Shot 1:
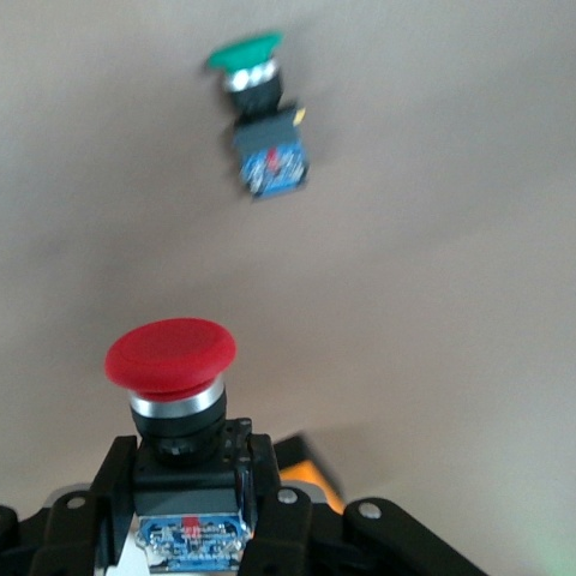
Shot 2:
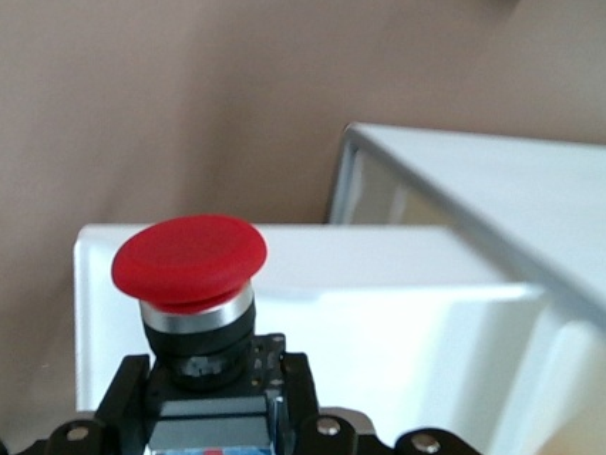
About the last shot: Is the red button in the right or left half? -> Left.
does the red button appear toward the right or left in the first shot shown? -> Left.
